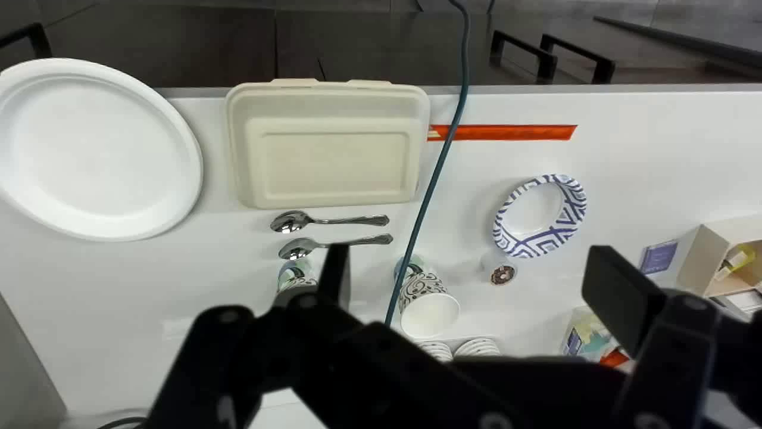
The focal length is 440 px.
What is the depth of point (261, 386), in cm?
11.2
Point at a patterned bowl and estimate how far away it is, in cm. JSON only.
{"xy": [538, 215], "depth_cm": 68.4}
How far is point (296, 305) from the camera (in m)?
0.113
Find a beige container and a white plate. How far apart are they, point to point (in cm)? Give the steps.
Beige container: at (330, 146), depth ≈ 47.4 cm
White plate: at (99, 152), depth ≈ 49.7 cm
Difference in the image plane ≈ 26.6 cm
Depth difference = 49.7 - 47.4 = 2.3 cm
Total distance = sqrt(difference in the image plane^2 + depth difference^2) = sqrt(26.6^2 + 2.3^2) = 26.7 cm
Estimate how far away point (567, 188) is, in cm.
64.8
